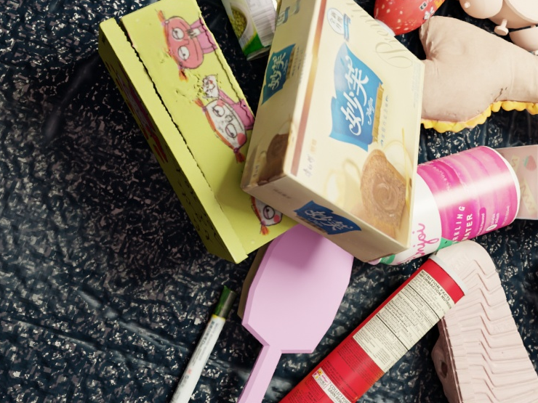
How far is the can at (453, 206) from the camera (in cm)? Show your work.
Edges: (369, 263), (518, 209)
Actual size ≈ 16.1 cm
Apparent size = √((518 - 369)² + (263 - 209)²) = 158 px
Focal length ≈ 670 px
Depth = focal length × actual size / apparent size = 670 × 16.1 / 158 = 68.3 cm
